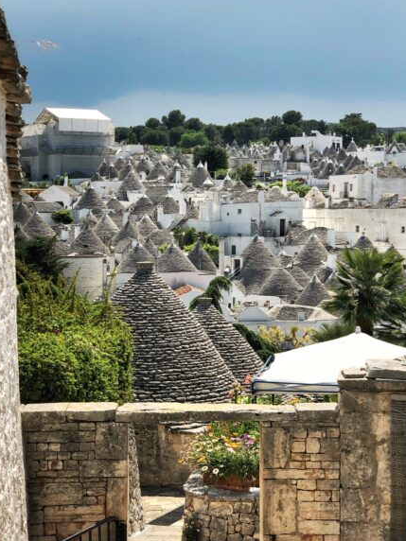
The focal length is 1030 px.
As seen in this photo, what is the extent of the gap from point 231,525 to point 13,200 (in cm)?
643

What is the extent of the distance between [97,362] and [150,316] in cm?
867

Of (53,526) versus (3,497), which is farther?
(53,526)

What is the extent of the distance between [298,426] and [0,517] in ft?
15.5

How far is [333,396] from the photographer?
17.0 metres

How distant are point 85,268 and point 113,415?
22499 mm

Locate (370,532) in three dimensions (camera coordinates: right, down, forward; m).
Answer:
(1.73, 2.71, 10.56)

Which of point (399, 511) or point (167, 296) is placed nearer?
point (399, 511)

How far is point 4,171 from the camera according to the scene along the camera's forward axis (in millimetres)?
7573

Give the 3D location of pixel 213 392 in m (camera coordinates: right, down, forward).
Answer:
(0.21, 2.46, 20.80)

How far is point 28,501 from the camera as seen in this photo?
35.1 ft

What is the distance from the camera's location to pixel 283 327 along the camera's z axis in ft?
152

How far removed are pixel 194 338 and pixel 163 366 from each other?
1100 millimetres

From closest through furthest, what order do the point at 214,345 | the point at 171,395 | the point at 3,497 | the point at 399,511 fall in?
the point at 3,497 → the point at 399,511 → the point at 171,395 → the point at 214,345

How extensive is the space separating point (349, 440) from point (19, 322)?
4540 mm

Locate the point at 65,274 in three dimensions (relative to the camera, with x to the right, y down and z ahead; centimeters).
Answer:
(-437, 14, 3291)

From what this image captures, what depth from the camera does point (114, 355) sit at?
44.6 feet

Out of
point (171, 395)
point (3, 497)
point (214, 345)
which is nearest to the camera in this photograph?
point (3, 497)

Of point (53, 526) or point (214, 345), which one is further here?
point (214, 345)

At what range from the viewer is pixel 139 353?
2074cm

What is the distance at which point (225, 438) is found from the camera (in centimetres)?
1392

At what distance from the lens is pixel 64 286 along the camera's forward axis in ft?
58.0

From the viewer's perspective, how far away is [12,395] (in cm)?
806
